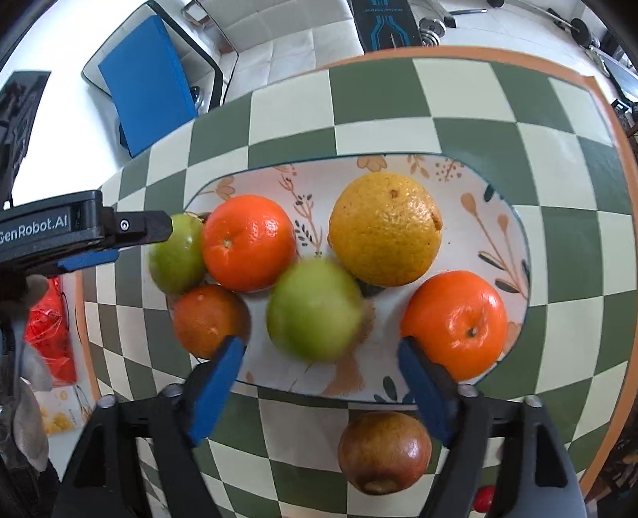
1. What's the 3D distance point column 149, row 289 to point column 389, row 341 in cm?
I get 26 cm.
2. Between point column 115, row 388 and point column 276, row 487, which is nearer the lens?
Going with point column 276, row 487.
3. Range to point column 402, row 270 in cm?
The camera is 12 cm from point column 402, row 270.
